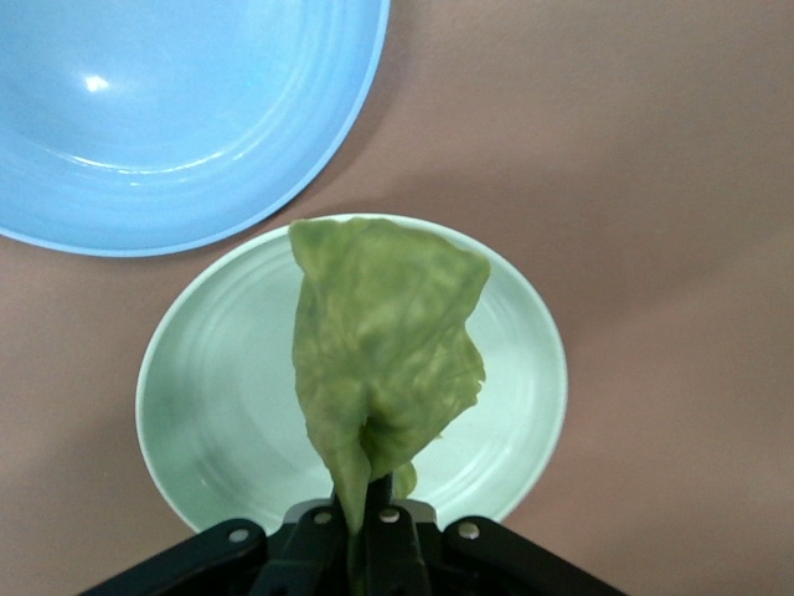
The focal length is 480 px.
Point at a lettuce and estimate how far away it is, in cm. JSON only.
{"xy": [387, 360], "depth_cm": 12.0}
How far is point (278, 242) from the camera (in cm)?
18.7
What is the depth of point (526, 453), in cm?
24.6
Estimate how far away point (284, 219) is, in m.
0.21
